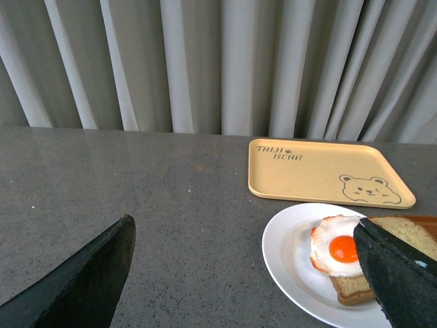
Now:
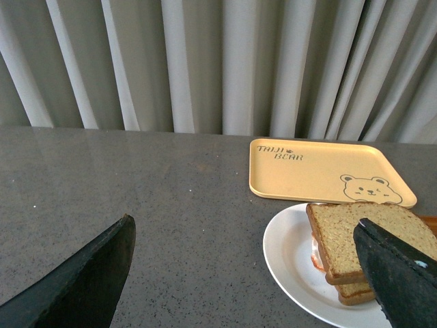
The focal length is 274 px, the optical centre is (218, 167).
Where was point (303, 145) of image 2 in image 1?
[302, 146]
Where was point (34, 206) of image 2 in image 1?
[33, 207]
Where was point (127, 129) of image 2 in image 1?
[126, 129]
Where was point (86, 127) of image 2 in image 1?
[85, 127]
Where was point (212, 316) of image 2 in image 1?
[210, 317]
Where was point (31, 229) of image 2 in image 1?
[30, 229]
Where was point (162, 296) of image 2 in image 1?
[161, 297]
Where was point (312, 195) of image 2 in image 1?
[311, 195]
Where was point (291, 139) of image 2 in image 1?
[291, 139]
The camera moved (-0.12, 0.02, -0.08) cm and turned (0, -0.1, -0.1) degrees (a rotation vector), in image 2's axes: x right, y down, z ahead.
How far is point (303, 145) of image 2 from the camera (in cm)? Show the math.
Match in image 1: (302, 146)
Lens distortion: small
Corrected for the turn = (302, 146) rotated by (0, 0.1, 0.1) degrees = (303, 146)
Parallax in y = 146 - 145 = 1 px, too small to triangulate
Estimated depth ≈ 66.7 cm
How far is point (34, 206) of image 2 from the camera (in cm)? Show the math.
Match in image 1: (33, 207)
Lens distortion: small
Corrected for the turn = (33, 207) rotated by (0, 0.1, 0.1) degrees = (34, 207)
Parallax in y = 207 - 206 = 1 px, too small to triangulate
Estimated depth ≈ 48.4 cm
